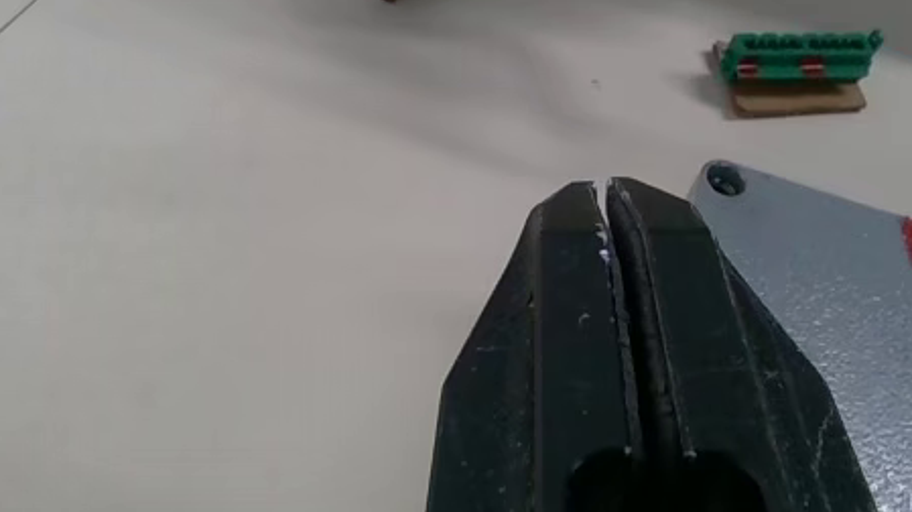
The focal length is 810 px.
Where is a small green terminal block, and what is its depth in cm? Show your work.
Pixel: (772, 57)
Edge pixels: (719, 59), (872, 56)
Apparent size = √((872 - 719)² + (59 - 56)²) = 153 px
True size ≈ 4.7 cm
Distance from the camera = focal length · true size / apparent size = 810 · 4.7 / 153 = 24.9 cm
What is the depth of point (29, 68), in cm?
22.5
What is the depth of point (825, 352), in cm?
13.1
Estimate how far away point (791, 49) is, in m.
0.245
